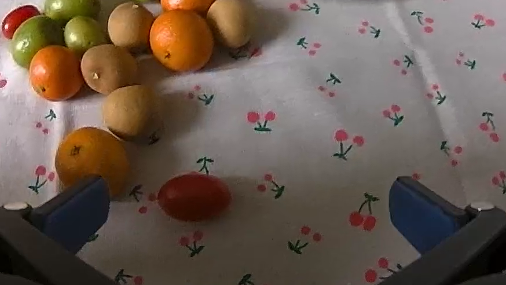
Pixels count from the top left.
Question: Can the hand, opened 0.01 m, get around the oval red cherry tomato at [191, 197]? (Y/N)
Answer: N

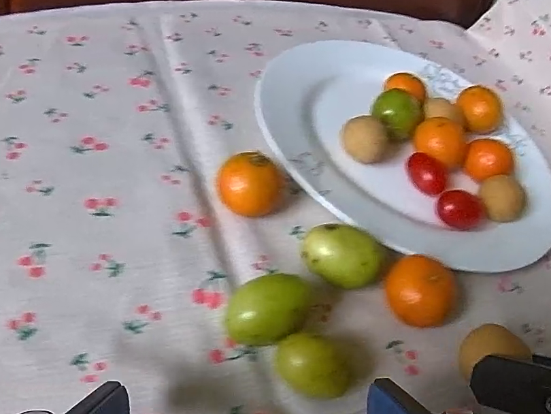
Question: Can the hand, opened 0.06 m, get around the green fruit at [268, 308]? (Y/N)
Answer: Y

